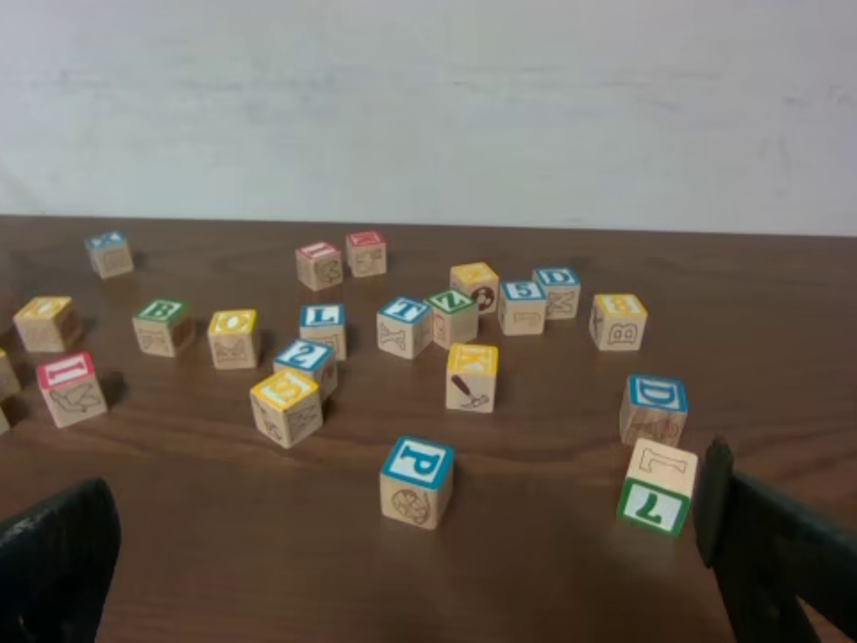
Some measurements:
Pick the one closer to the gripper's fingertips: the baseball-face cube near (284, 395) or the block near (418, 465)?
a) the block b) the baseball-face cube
a
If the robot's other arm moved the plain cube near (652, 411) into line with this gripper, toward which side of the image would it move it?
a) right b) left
b
